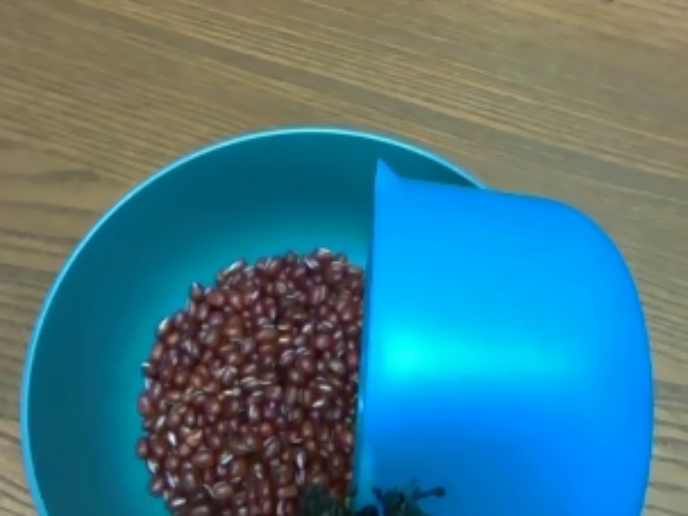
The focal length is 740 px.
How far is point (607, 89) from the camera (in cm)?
39.2
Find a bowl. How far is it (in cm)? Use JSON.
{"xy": [262, 194], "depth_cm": 26.6}
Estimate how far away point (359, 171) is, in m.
0.260
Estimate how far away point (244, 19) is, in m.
0.393
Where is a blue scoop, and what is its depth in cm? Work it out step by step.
Location: (505, 419)
Edge pixels: (362, 390), (650, 409)
Apparent span = √((650 − 362)² + (409 − 390)²) = 289 px
True span ≈ 4.2 cm
Distance from the camera = focal length × true span / apparent span = 740 × 4.2 / 289 = 10.8 cm
